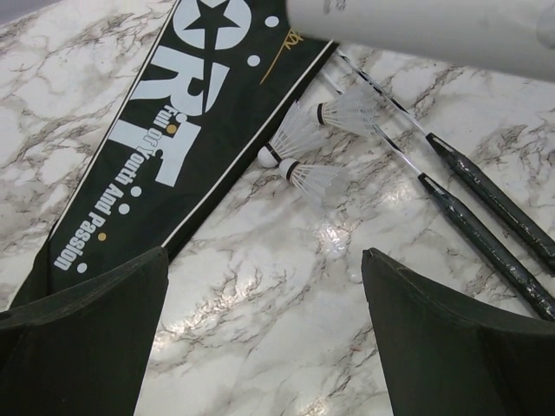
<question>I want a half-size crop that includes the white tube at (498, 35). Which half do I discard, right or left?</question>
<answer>left</answer>
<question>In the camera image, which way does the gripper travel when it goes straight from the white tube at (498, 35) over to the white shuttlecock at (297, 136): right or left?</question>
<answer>left</answer>
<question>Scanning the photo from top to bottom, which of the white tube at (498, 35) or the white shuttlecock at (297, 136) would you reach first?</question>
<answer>the white tube</answer>
